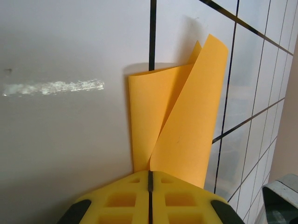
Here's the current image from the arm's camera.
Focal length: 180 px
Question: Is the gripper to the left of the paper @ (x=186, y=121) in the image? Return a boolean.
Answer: true

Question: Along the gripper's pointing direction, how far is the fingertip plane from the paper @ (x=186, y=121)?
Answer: 0.019 m

